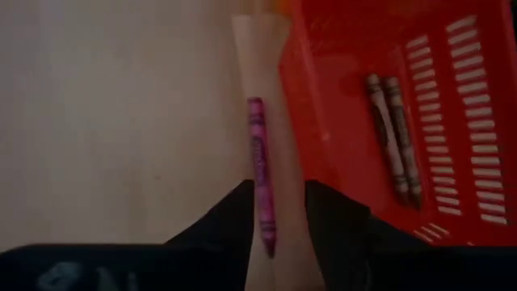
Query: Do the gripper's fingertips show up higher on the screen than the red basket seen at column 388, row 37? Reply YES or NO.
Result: NO.
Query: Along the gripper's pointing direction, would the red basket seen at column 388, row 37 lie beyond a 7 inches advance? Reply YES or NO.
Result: NO
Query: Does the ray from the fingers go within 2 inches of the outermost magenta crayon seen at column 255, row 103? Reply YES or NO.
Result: YES
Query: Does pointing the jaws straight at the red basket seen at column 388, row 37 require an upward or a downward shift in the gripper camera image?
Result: For the fingers to point right at the red basket seen at column 388, row 37, the wrist-cam view says move up.
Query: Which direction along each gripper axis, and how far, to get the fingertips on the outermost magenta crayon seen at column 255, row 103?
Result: In gripper coordinates, the offset from the fingertips to the outermost magenta crayon seen at column 255, row 103 is 0.5 inches to the left, 1.1 inches up and 2.2 inches forward.
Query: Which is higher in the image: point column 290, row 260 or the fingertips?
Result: In the image, the fingertips appear higher than point column 290, row 260.
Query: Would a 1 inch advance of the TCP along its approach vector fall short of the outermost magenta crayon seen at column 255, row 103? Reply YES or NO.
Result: YES
